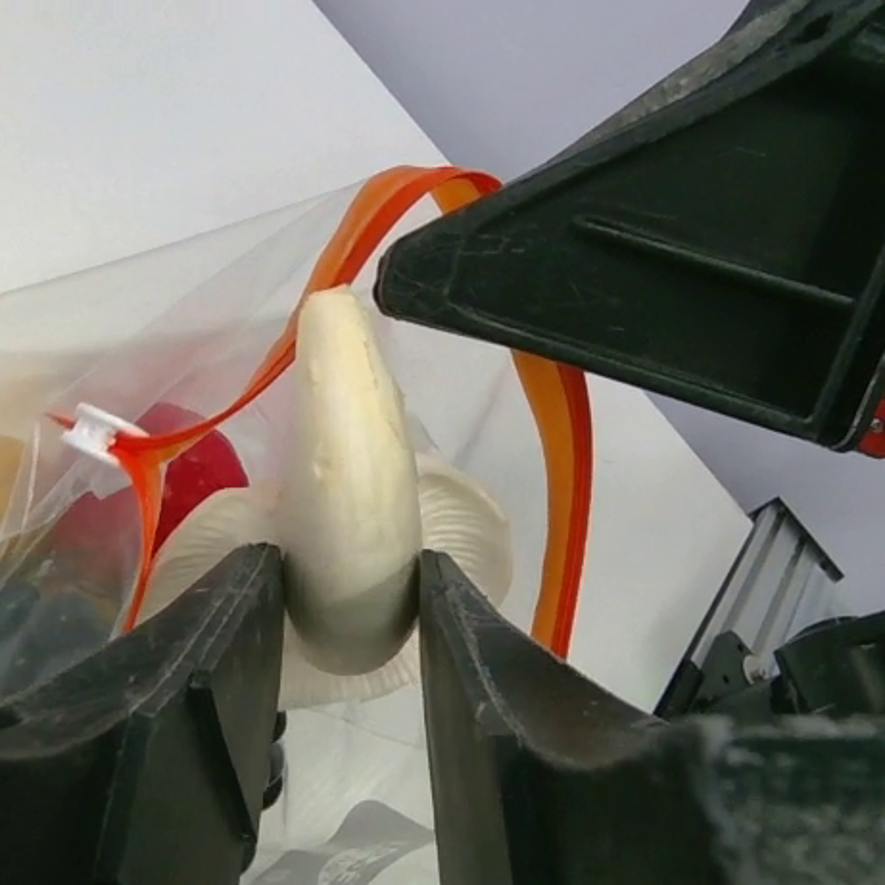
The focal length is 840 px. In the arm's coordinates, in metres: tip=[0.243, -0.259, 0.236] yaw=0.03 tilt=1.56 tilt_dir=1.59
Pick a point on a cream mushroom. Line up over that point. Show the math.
Cream mushroom: at (348, 423)
Spot straight below the gripper: (347, 562)
Error right in the picture: about -0.013 m
Error up in the picture: about 0.011 m
Picture right, in the arm's axes = (cos(yaw), sin(yaw)) = (cos(0.03), sin(0.03)) = (1.000, 0.030)
Picture up, in the arm's axes = (-sin(yaw), cos(yaw)) = (-0.030, 1.000)
Move = error right * picture right + error up * picture up = -0.013 * (1.000, 0.030) + 0.011 * (-0.030, 1.000) = (-0.013, 0.011) m
Target = tip + move = (0.243, -0.259) + (-0.013, 0.011) = (0.230, -0.248) m
Distance to move = sqrt((-0.013)^2 + 0.011^2) = 0.017 m
Lined up before the move (within 0.02 m)? 0.017 < 0.02, so yes
